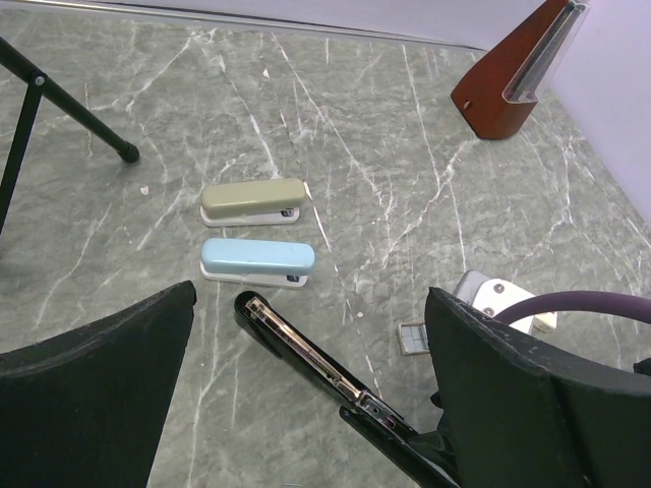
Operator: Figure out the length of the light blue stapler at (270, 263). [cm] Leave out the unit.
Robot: 10.1
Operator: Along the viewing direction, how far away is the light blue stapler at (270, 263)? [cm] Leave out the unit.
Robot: 36.6
